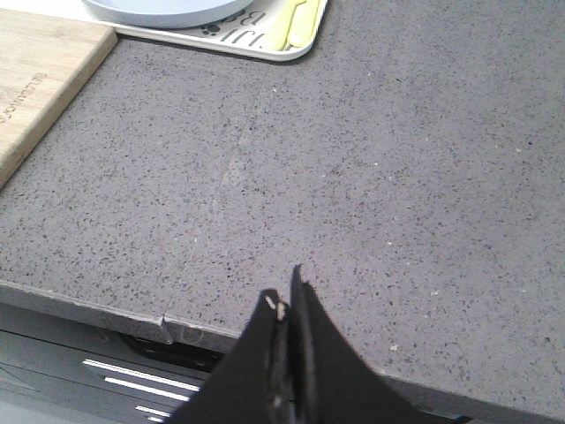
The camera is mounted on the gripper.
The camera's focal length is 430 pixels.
How far from pixel (470, 312) is the tray at (239, 37)?
A. 23.1 centimeters
B. 33.0 centimeters
-> B
Find the depth of pixel (363, 216).
A. 21.0 centimeters
B. 31.7 centimeters
C. 47.7 centimeters
-> B
What's the camera's distance to the tray at (239, 37)?
A. 19.6 centimeters
B. 66.4 centimeters
C. 44.2 centimeters
D. 29.4 centimeters
-> C
